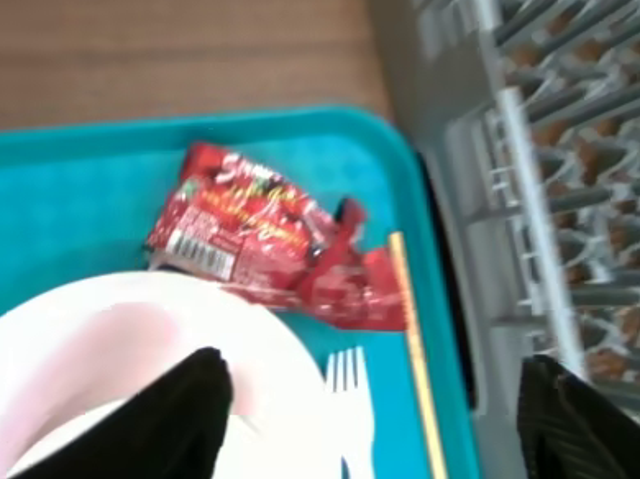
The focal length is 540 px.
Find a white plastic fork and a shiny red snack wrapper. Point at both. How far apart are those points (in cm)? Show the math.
White plastic fork: at (350, 389), depth ≈ 28.3 cm
Shiny red snack wrapper: at (273, 240), depth ≈ 27.3 cm
Gap across the image ≈ 8.9 cm
Depth gap = 28.3 - 27.3 = 1.0 cm
Total distance = sqrt(gap across the image^2 + depth gap^2) = sqrt(8.9^2 + 1.0^2) = 9.0 cm
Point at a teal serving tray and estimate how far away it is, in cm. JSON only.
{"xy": [13, 169], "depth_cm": 25.6}
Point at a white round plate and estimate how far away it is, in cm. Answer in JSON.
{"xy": [96, 366], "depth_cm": 24.8}
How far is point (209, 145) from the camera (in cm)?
26.5
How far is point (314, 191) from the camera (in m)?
0.302
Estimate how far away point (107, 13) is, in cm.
28.7
